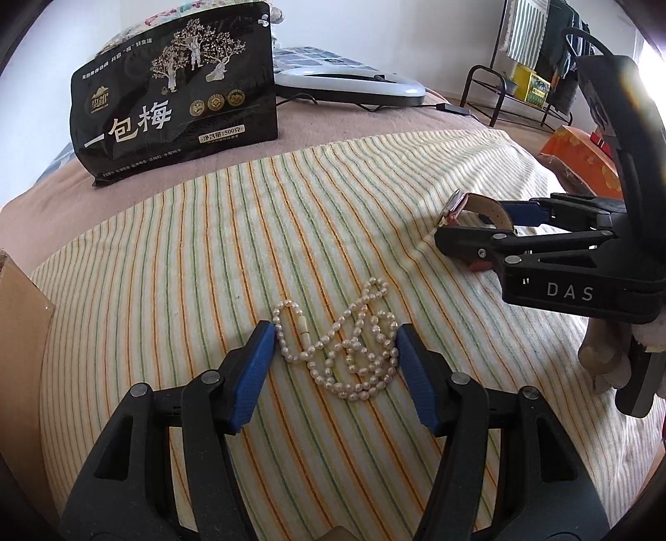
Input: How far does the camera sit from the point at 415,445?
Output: 9 cm
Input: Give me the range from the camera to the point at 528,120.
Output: 167 cm
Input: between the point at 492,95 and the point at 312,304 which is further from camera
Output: the point at 492,95
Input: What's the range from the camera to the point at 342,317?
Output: 12 cm
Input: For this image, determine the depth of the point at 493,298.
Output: 13 cm
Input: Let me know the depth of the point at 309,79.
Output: 28 cm
